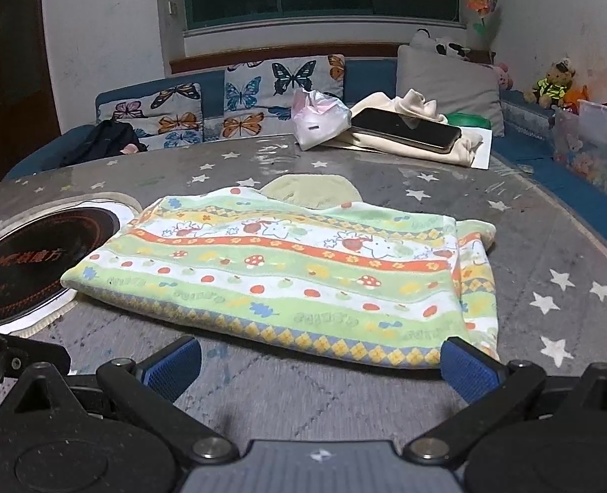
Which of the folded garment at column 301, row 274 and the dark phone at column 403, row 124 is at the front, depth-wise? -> folded garment
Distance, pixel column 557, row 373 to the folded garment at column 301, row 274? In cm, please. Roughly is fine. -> 17
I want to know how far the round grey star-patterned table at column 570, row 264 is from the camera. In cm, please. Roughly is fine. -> 25
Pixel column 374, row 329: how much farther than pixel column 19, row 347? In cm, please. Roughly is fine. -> 7
